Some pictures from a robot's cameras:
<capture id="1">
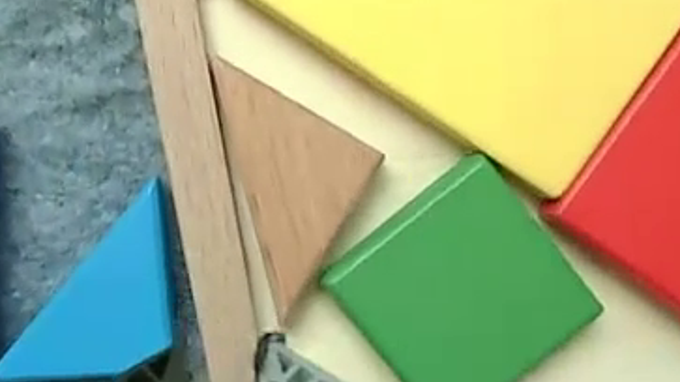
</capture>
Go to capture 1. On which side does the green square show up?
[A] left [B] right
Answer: B
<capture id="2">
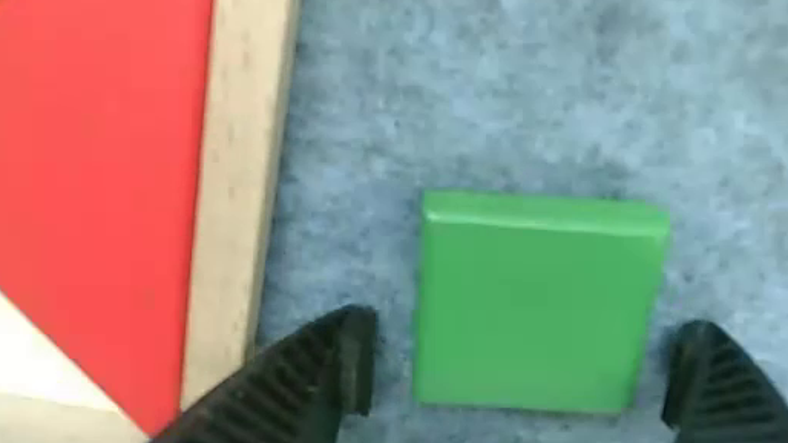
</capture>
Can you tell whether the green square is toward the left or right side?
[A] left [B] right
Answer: B
